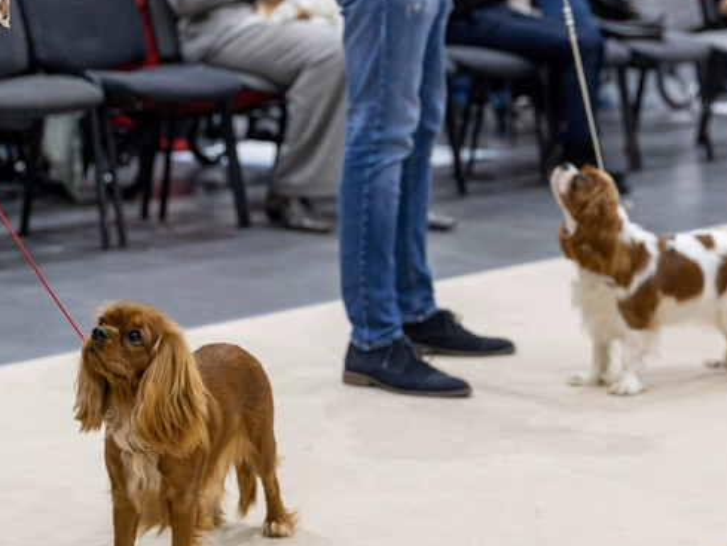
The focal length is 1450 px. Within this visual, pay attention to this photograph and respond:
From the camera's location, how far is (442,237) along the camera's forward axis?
5383 mm

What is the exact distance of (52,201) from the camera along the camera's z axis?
631 cm

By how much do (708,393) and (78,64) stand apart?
2927 mm

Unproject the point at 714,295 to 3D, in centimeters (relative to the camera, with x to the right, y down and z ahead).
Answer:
(81, 5, 342)

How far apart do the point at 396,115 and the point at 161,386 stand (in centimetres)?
140

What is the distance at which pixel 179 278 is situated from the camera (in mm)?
4586

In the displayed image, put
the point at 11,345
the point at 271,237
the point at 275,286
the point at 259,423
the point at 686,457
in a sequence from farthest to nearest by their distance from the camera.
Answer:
the point at 271,237
the point at 275,286
the point at 11,345
the point at 686,457
the point at 259,423

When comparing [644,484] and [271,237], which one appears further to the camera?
[271,237]

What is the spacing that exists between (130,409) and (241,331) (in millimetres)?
1862

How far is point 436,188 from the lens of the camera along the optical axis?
262 inches

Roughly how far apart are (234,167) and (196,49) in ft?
1.75

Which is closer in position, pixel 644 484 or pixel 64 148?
pixel 644 484

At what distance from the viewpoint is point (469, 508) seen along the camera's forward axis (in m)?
2.51

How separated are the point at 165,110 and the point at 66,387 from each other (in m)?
2.81

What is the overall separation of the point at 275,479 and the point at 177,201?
161 inches

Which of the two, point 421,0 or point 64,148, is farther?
point 64,148

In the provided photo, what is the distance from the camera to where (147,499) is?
6.65 ft

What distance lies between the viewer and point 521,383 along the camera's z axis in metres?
3.38

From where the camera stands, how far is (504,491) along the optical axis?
2602 millimetres

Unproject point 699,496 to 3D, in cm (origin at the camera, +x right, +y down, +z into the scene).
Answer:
(59, 39, 258)

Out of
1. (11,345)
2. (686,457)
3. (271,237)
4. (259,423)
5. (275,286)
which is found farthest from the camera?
(271,237)

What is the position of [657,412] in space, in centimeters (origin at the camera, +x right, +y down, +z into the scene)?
(63, 30, 317)

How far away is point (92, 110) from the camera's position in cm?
514
